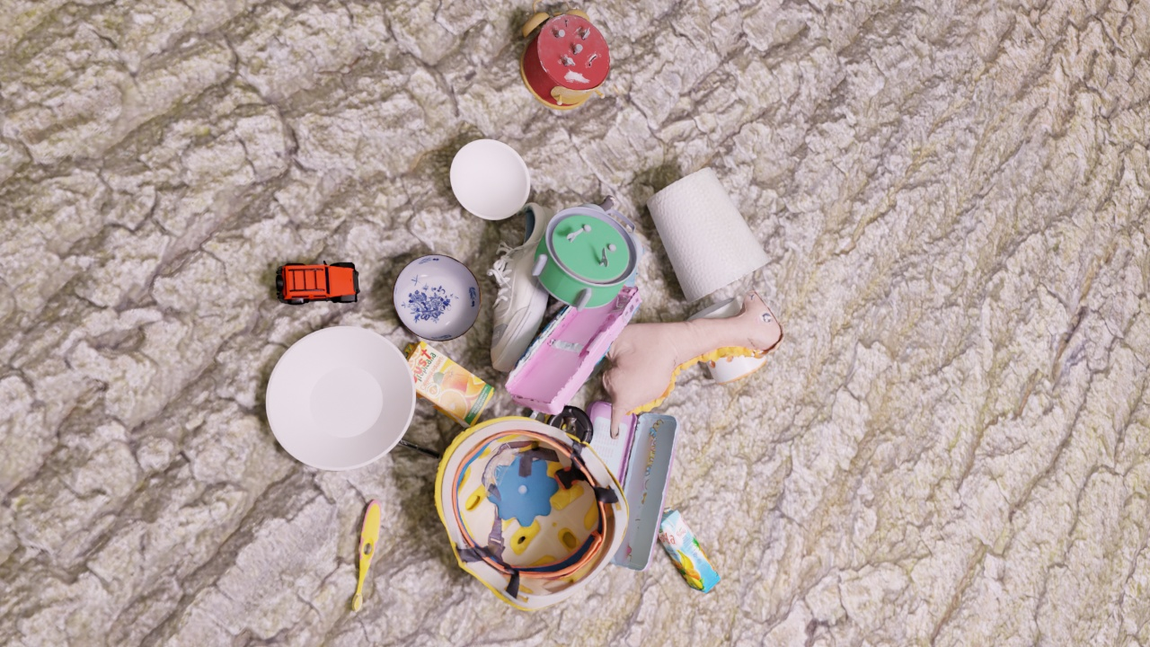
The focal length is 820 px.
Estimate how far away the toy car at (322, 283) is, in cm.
101.2
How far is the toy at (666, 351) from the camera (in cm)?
113.4
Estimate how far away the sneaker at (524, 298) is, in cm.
109.8
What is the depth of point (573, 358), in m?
1.034
